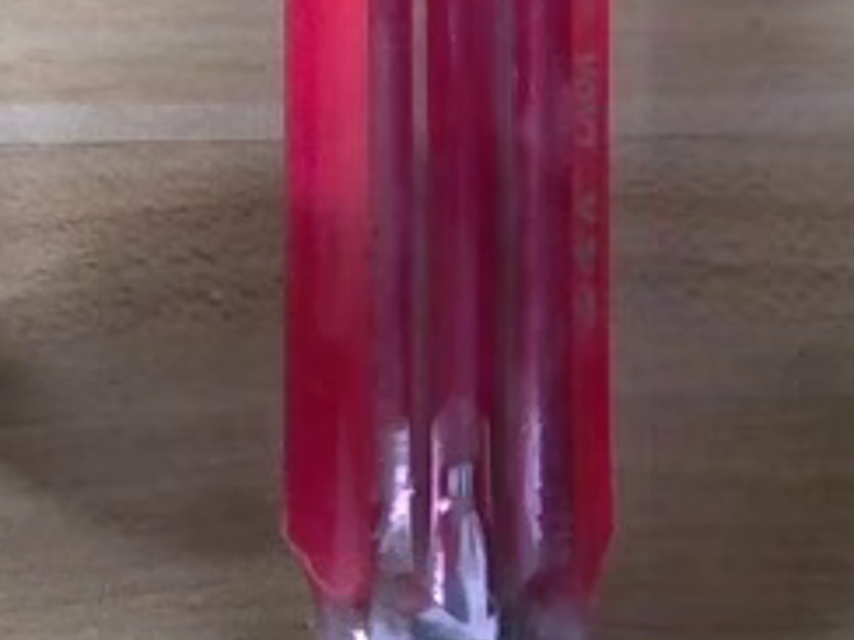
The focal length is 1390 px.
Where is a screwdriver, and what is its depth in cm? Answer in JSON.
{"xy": [446, 340], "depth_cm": 8.9}
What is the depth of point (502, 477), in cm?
8.9
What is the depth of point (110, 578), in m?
0.106
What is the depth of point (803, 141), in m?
0.108
